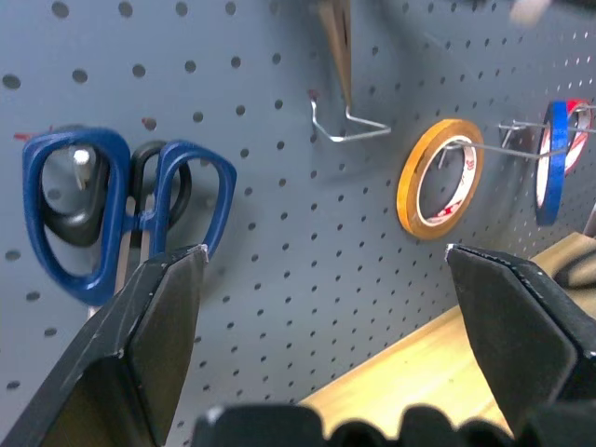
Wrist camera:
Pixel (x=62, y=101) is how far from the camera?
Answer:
0.169 meters
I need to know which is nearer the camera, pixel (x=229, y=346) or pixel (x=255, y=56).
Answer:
pixel (x=255, y=56)
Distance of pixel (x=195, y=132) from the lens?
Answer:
0.208 meters
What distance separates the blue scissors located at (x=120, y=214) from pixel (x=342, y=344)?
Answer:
0.282 meters
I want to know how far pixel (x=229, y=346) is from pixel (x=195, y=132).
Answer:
0.171 meters
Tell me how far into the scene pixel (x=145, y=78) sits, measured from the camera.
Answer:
0.184 meters
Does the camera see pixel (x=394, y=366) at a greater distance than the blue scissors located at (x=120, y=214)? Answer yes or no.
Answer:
yes
